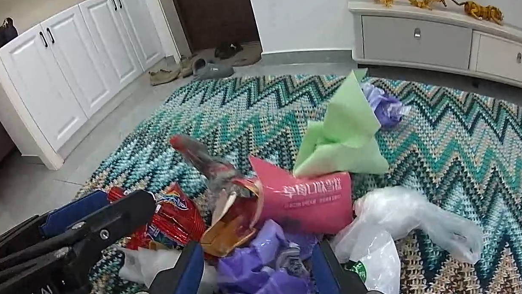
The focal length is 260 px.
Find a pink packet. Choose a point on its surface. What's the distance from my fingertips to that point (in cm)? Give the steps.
Where the fingertips would meet: at (260, 253), depth ≈ 12.9 cm
Pink packet: at (317, 204), depth ≈ 14.5 cm
Forward = object depth − fingertip depth = 14.5 − 12.9 = 1.6 cm
Right of the fingertips ≈ 3.3 cm
Down from the fingertips ≈ -2.3 cm
Distance = √(forward² + right² + down²) = √(1.6² + 3.3² + (-2.3)²) = 4.3 cm
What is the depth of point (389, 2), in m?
0.963
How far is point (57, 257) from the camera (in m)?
0.073
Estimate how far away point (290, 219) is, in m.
0.141
